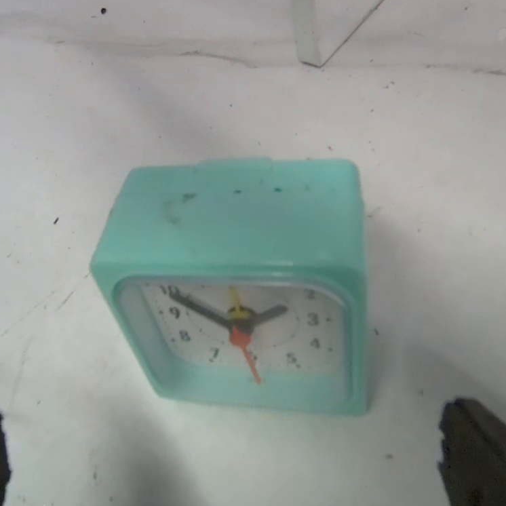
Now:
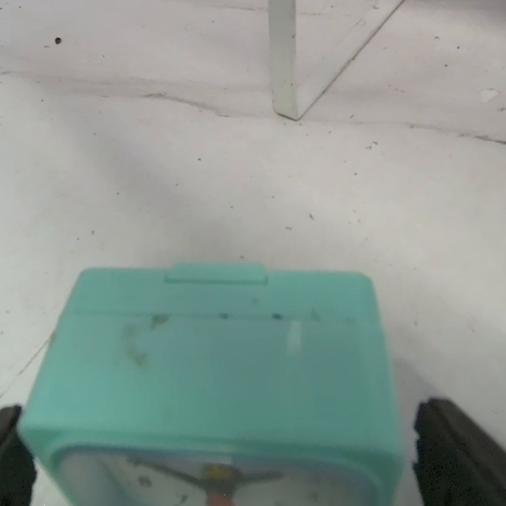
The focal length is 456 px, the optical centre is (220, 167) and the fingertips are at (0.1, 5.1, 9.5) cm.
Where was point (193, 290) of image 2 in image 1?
[215, 177]
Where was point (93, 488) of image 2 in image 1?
[145, 324]
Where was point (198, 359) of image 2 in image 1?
[217, 219]
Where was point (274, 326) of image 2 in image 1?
[275, 196]
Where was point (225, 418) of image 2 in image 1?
[236, 253]
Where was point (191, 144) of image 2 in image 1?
[223, 93]
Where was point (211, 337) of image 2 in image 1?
[228, 205]
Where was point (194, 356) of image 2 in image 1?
[214, 217]
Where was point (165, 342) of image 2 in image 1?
[193, 210]
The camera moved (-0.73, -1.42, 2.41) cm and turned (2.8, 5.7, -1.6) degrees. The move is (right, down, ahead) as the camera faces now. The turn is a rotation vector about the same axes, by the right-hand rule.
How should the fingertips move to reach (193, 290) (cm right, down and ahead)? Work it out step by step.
Same point in image 1: (215, 177)
Lens distortion: small, but non-square pixels can throw off triangulation
Depth by eye ≈ 8.6 cm
Right of the camera = (x − centre x) × depth / focal length = (193 − 220) × 8.6 / 456 = -0.5 cm
Down from the camera = (y − centre y) × depth / focal length = (290 − 167) × 8.6 / 456 = 2.3 cm
Offset = (right, down, depth) − fingertips = (-0.5, 2.3, 8.6) − (0.1, 5.1, 9.5) = (-0.6, -2.8, -0.9) cm
Between the fingers? no
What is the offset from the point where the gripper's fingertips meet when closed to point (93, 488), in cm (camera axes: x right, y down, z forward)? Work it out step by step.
Same point in image 1: (145, 324)
Lens distortion: small
With the camera's turn undone = (145, 324) rotated by (-2.8, -5.7, 1.6) degrees = (91, 350)
Shift in y = 350 − 488 = -138 px
Pixels from centre = 350 − 167 = 183 px
Depth = (focal length × move down − pixels from centre × move ahead) / shift = (456 × (-1.42) − 183 × 2.41) / (-138) = (-647.52 − 441.03) / (-138) = -1088.55 / (-138) = 7.9 cm
Right of the camera ≈ -2.2 cm
Down from the camera ≈ 5.2 cm
Offset = (right, down, depth) − fingertips = (-2.2, 5.2, 7.9) − (0.1, 5.1, 9.5) = (-2.3, 0.1, -1.6) cm
Between the fingers? maybe
